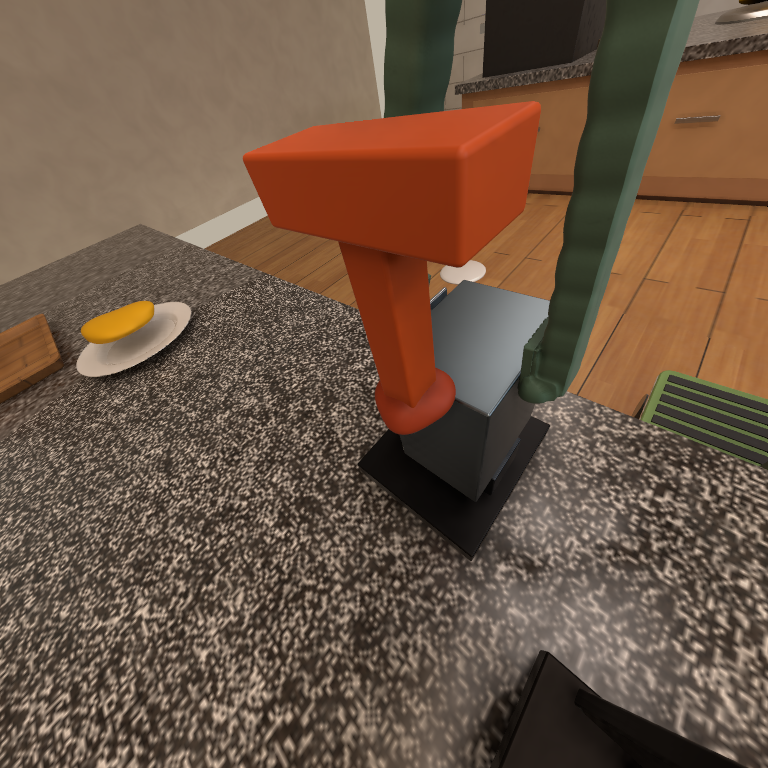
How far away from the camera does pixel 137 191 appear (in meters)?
4.000

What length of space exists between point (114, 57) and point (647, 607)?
6.191m

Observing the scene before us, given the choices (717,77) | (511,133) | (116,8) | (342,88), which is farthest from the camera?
(342,88)

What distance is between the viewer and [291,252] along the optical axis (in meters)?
3.260

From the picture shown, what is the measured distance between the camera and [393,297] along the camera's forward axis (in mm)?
109

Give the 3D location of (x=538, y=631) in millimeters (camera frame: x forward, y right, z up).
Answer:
(265, 142, -228)

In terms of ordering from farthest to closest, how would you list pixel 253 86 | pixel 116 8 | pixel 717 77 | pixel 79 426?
pixel 253 86 → pixel 116 8 → pixel 717 77 → pixel 79 426

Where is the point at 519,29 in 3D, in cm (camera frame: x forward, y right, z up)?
(242.8, 114.5, 299.5)

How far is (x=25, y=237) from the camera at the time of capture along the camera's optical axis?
3466mm

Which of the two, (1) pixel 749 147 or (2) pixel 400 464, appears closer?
(2) pixel 400 464

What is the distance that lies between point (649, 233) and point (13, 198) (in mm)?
6449

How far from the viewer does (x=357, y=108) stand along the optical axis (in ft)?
19.019

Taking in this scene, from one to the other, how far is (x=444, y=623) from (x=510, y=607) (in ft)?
0.216

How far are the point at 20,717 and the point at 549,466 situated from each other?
24.80 inches

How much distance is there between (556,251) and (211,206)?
516.6 centimetres

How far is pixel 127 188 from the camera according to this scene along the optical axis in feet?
12.856

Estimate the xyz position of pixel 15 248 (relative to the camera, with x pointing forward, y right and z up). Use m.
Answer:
(3.445, -4.417, 1.624)

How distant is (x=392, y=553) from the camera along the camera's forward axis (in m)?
0.328

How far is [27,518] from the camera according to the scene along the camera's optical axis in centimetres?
45.4

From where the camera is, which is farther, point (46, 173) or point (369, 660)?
point (46, 173)

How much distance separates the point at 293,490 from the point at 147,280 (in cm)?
107.1

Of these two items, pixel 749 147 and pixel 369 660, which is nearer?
pixel 369 660

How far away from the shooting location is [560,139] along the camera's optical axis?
2.622 metres
